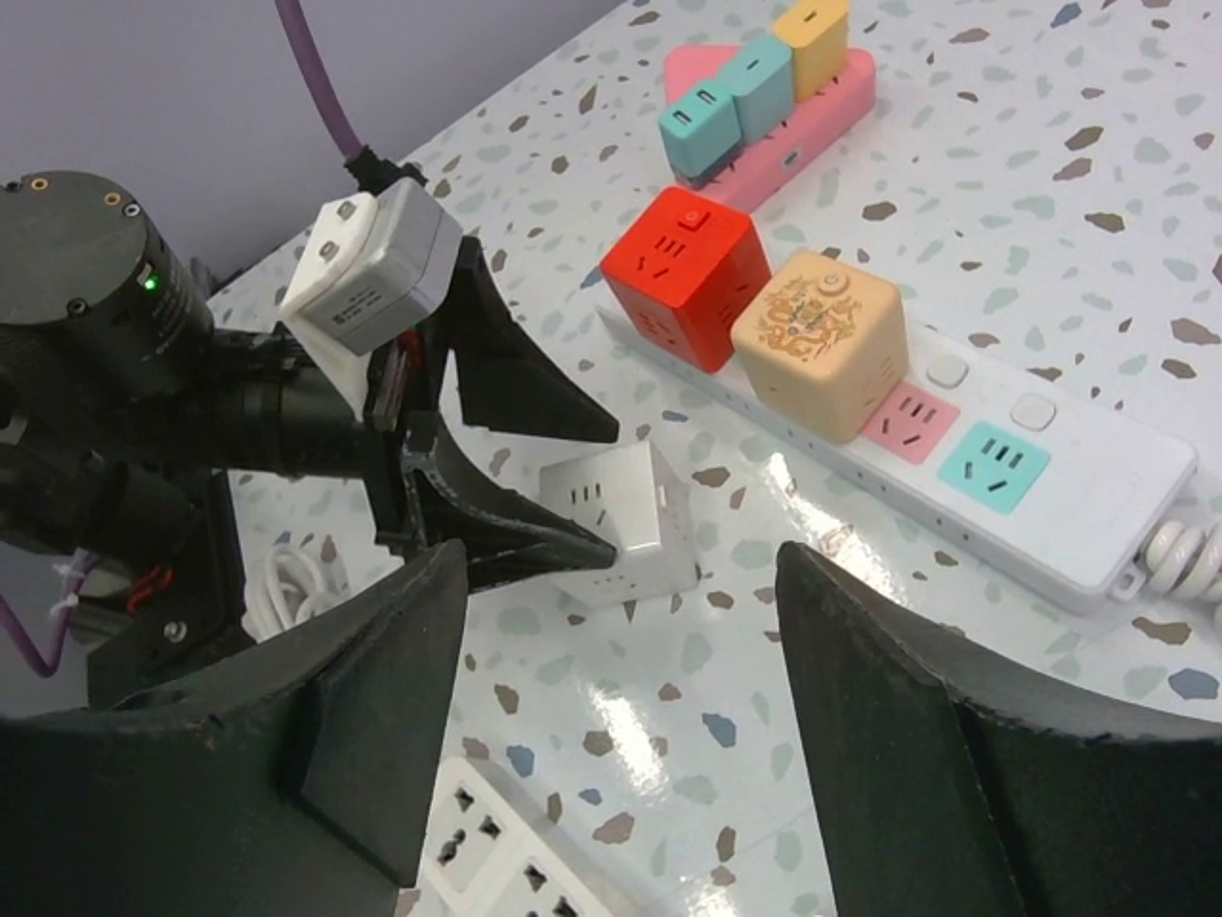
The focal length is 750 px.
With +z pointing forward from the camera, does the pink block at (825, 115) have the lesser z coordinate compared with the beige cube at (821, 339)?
no

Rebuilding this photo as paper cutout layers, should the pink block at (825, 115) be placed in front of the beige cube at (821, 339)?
no

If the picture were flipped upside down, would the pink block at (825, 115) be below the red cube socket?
yes

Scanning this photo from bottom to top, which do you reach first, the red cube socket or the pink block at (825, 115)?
the red cube socket

